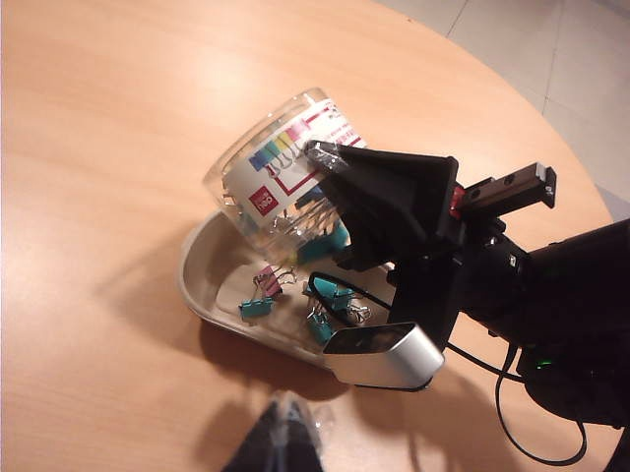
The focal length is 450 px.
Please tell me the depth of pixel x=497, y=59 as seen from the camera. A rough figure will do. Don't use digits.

two hundred thirty-seven centimetres

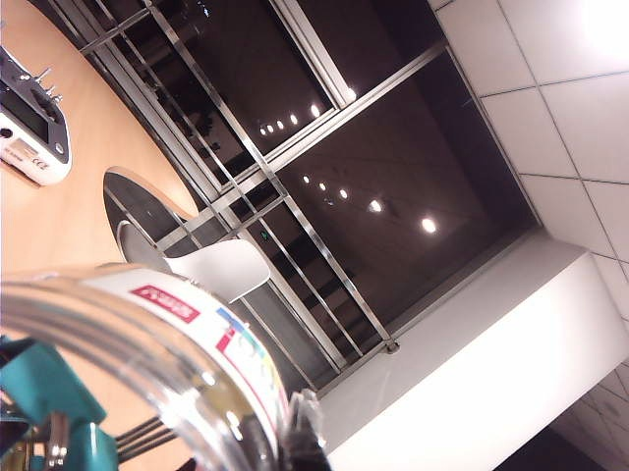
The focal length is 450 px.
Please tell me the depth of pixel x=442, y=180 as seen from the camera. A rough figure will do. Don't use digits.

three hundred sixteen centimetres

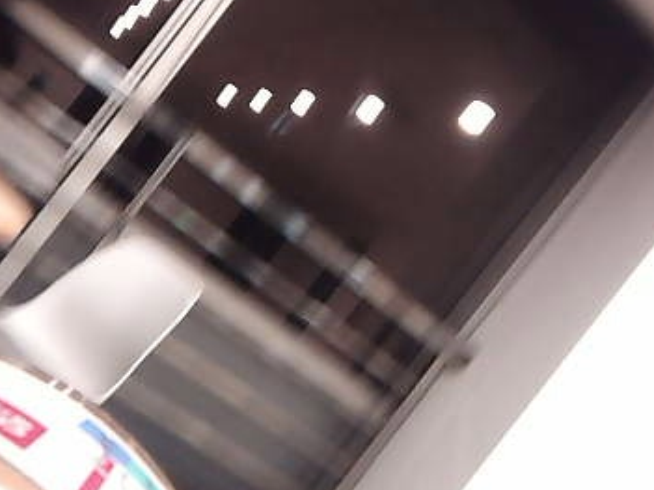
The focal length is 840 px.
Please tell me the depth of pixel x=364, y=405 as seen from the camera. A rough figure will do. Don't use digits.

three hundred thirty-two centimetres

